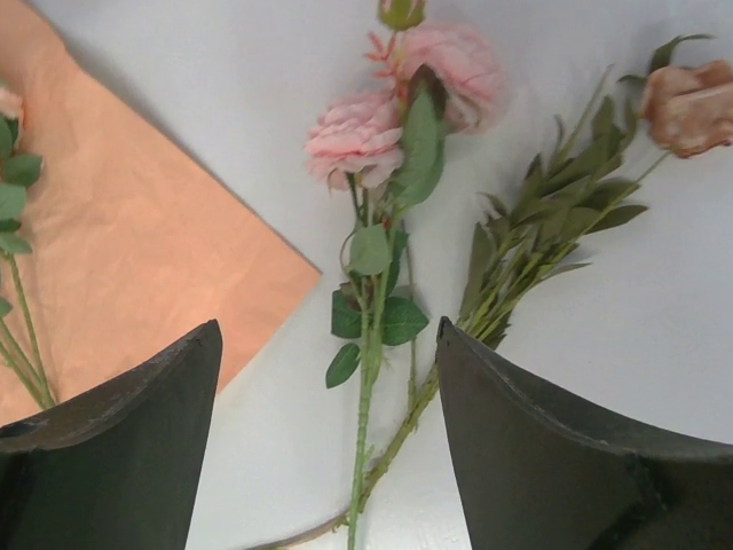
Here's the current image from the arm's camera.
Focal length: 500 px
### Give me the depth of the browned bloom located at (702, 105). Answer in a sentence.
The browned bloom located at (702, 105) sits 0.252 meters from the camera.

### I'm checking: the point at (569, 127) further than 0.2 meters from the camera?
yes

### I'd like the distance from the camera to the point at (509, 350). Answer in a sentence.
From the viewpoint of this photo, the point at (509, 350) is 0.301 meters away.

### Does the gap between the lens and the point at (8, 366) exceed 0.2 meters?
yes

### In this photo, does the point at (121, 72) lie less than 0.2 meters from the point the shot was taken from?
no

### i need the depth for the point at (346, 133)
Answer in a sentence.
From the lens, the point at (346, 133) is about 0.293 meters away.

